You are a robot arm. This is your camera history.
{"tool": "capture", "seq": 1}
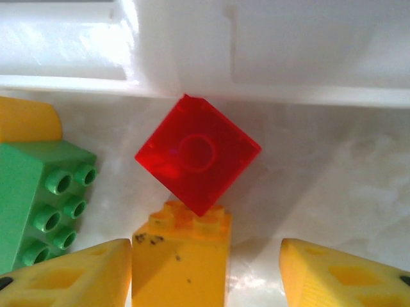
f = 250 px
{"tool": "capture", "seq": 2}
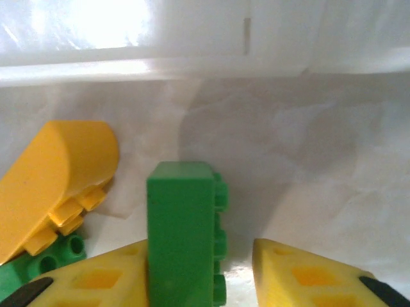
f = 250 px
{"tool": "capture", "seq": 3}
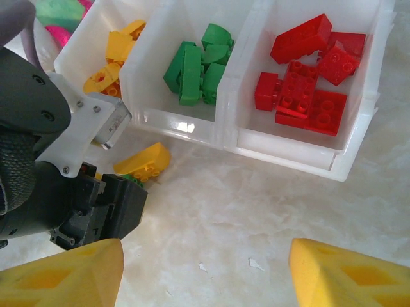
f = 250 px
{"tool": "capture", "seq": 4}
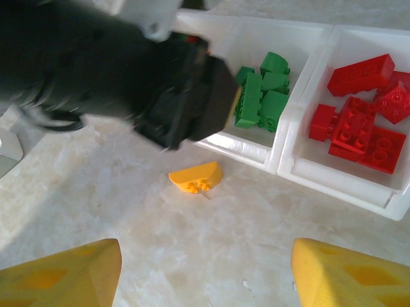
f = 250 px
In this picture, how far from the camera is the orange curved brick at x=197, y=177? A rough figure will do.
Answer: The distance from the camera to the orange curved brick at x=197, y=177 is 12 inches.
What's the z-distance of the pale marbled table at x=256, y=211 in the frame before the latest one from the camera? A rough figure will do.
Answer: The pale marbled table at x=256, y=211 in the frame before the latest one appears at a camera distance of 10 inches.
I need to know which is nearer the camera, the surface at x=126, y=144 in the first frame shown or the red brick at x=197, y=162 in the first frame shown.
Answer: Comparing how far the surface at x=126, y=144 in the first frame shown and the red brick at x=197, y=162 in the first frame shown are from the camera, the nearer is the red brick at x=197, y=162 in the first frame shown.
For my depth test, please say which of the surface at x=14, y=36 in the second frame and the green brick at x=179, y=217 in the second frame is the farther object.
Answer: Of the surface at x=14, y=36 in the second frame and the green brick at x=179, y=217 in the second frame, the one farther from the camera is the surface at x=14, y=36 in the second frame.
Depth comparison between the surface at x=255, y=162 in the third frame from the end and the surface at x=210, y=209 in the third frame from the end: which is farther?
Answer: From the camera's viewpoint, the farther of the surface at x=255, y=162 in the third frame from the end and the surface at x=210, y=209 in the third frame from the end is the surface at x=255, y=162 in the third frame from the end.
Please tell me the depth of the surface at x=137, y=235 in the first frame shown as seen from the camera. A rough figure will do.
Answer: The surface at x=137, y=235 in the first frame shown has a depth from the camera of 3 inches.
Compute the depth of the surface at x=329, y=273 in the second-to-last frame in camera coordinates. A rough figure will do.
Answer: The distance from the camera to the surface at x=329, y=273 in the second-to-last frame is 3 inches.
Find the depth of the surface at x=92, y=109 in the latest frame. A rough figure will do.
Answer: The camera sees the surface at x=92, y=109 in the latest frame at a depth of 5 inches.
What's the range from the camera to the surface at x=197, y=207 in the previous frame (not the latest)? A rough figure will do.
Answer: Along the camera's viewing axis, the surface at x=197, y=207 in the previous frame (not the latest) is 11 inches out.
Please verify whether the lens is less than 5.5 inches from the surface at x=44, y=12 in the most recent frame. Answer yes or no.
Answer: yes
